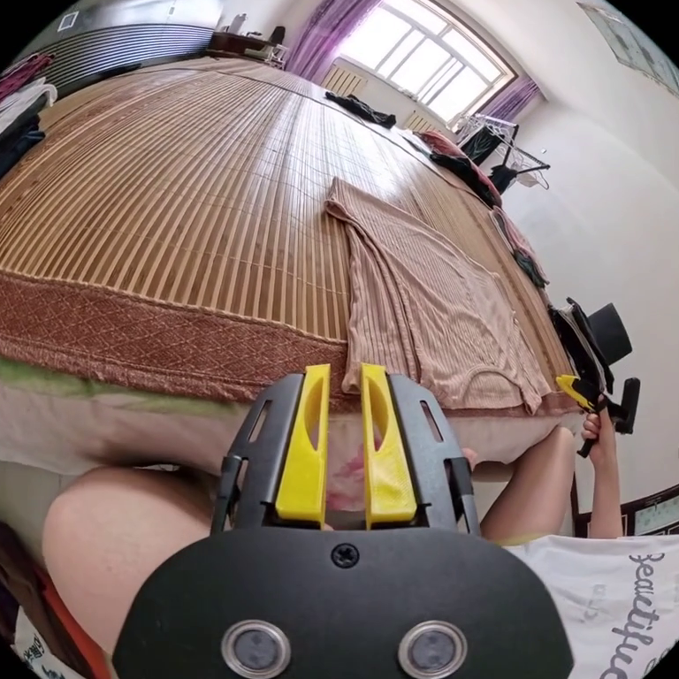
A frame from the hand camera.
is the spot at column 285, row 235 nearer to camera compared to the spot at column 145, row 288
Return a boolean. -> False
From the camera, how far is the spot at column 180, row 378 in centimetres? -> 18.3 cm.
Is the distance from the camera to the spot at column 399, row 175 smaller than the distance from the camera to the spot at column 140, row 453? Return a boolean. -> False
